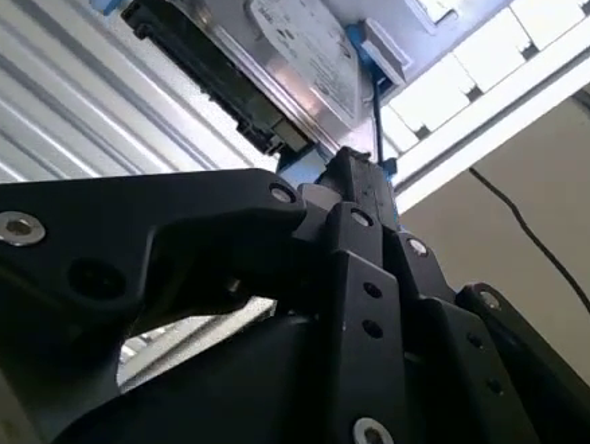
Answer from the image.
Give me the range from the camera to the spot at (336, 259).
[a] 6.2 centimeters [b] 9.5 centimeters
b
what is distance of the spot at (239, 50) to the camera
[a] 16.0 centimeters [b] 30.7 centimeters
a
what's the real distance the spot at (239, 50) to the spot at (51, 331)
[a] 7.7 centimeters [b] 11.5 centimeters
b
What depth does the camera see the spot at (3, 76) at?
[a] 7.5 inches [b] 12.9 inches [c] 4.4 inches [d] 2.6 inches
b
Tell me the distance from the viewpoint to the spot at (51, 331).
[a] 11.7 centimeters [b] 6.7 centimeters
b
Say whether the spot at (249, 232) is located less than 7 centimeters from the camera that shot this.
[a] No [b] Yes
a
